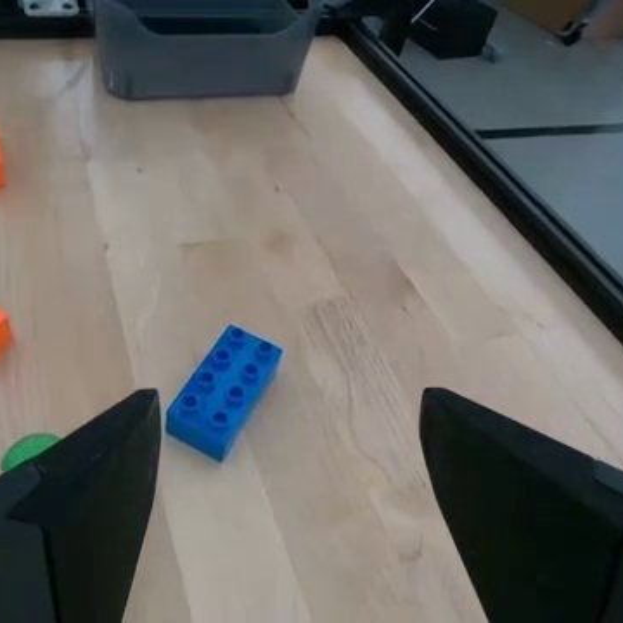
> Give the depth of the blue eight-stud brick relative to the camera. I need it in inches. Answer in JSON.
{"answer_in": 10}
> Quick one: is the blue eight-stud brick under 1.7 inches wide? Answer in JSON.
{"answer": true}
